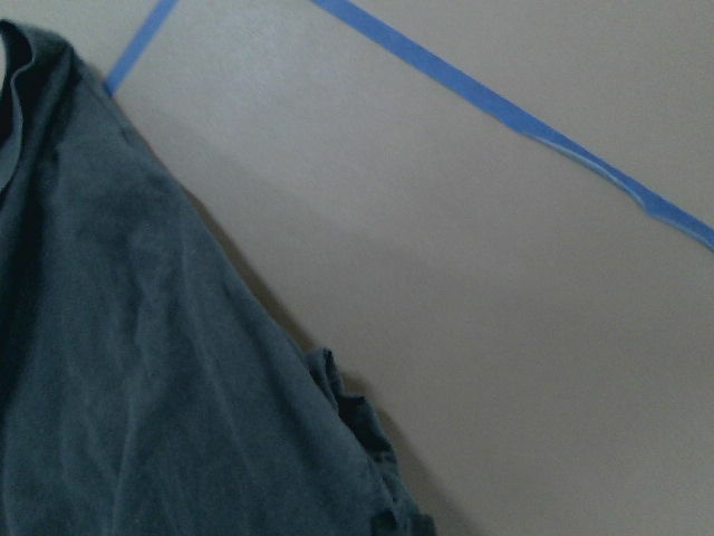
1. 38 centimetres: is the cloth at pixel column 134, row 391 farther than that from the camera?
no
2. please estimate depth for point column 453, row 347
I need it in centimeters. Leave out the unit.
22.6
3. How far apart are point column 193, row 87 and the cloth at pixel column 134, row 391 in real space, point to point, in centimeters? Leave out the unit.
15.2
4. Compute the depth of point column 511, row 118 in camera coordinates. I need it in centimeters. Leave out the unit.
22.8
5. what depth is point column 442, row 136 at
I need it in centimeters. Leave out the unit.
23.4
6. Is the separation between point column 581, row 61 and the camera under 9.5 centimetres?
no
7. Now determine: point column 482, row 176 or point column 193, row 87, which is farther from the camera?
point column 193, row 87
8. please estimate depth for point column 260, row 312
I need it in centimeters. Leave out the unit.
22.3
